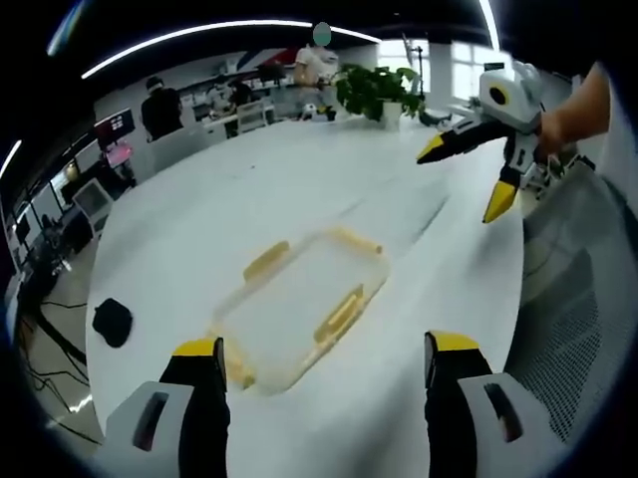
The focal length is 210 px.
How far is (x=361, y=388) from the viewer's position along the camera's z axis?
13.2 cm

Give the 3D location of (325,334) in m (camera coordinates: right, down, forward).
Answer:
(0.001, 0.072, 0.149)

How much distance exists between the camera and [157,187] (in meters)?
0.544

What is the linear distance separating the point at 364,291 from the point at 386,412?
11.8 cm

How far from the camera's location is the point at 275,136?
2.517 ft

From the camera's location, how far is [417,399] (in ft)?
0.381

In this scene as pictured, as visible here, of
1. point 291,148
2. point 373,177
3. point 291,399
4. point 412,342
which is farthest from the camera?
point 291,148

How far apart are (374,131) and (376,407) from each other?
80.5cm

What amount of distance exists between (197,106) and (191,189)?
422.6cm

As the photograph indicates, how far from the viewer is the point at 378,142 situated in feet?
1.912

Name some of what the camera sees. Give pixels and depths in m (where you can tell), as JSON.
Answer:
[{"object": "clear plastic food container", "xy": [299, 304]}, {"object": "white table", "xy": [199, 219], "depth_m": 0.337}]

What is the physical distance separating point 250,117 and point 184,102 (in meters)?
2.062

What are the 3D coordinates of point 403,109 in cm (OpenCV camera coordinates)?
(30.4, -50.3, 66.3)

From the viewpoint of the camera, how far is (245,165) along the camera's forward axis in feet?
1.713

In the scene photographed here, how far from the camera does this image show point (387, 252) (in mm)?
241

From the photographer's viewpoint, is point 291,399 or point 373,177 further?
point 373,177

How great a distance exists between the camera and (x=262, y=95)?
140.32 inches

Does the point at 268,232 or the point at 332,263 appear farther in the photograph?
the point at 268,232
